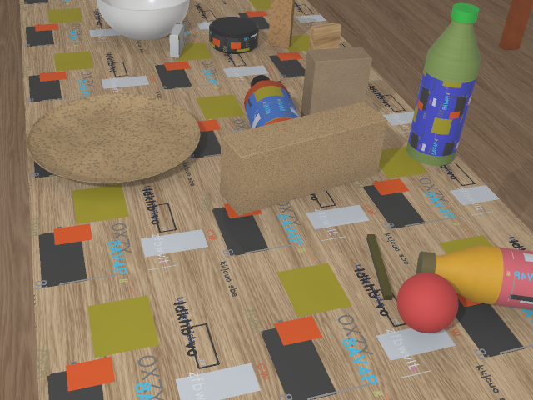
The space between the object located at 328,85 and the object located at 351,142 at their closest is 0.05 m.
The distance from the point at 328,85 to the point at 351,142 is 0.12 m.
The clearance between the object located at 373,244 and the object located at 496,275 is 0.03 m.
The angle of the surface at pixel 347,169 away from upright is 0°.
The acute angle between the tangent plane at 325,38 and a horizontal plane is 90°.
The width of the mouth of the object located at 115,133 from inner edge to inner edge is 0.22 m.
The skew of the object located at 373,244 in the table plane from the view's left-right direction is 86°.
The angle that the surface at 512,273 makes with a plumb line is 49°.
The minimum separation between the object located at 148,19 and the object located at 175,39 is 0.01 m.
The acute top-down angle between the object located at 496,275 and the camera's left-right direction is 7°.
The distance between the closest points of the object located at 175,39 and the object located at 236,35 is 0.04 m.
